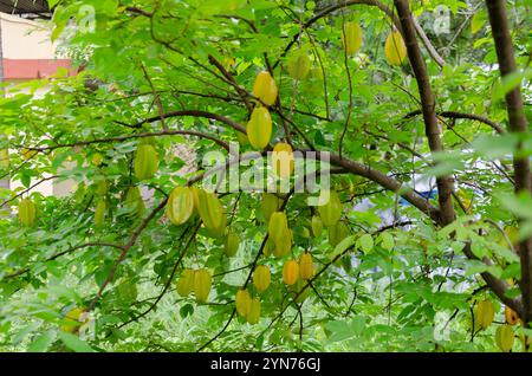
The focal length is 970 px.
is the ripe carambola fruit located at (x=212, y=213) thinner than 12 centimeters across yes
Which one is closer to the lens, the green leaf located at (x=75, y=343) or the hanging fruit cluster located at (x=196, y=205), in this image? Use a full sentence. Between the hanging fruit cluster located at (x=196, y=205) and the green leaf located at (x=75, y=343), the nearer to the camera turns out to be the green leaf.
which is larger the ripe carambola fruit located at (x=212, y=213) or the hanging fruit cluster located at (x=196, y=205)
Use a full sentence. In actual size, the bigger of the hanging fruit cluster located at (x=196, y=205) and the ripe carambola fruit located at (x=212, y=213) is the hanging fruit cluster.
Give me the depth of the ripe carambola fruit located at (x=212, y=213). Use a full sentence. The ripe carambola fruit located at (x=212, y=213) appears at a camera distance of 220 centimeters.
